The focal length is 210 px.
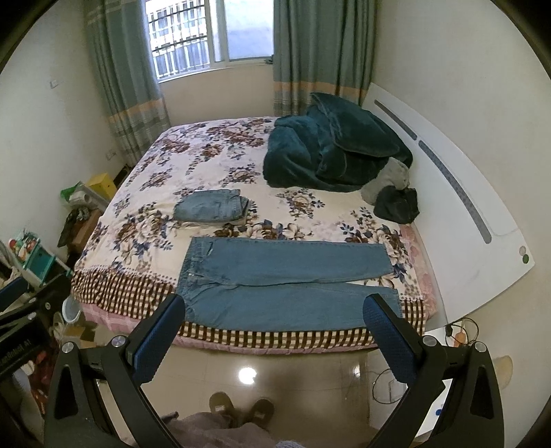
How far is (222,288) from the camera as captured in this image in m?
0.719

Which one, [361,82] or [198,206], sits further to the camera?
[361,82]

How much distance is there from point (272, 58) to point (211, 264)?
180.2 cm

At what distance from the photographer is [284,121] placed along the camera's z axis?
4.178 feet

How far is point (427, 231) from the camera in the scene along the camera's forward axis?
0.836 metres

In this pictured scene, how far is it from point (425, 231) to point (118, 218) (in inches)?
64.94

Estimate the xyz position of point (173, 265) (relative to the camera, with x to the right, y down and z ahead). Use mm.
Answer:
(-418, 136, 778)

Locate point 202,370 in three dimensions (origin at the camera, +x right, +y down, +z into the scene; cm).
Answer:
(-38.9, 73.0, 88.8)

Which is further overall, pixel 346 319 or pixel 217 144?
pixel 217 144

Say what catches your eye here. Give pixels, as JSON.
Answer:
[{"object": "white headboard", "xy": [458, 214]}]

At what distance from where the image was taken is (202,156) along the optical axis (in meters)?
1.281

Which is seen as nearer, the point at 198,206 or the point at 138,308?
the point at 138,308

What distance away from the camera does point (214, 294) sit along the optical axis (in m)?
0.703

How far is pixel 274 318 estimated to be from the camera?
2.141 ft

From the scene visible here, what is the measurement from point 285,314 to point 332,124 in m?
0.955

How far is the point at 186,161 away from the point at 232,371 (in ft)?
4.245

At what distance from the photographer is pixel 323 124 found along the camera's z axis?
105.4cm

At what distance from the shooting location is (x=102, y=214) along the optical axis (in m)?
1.425
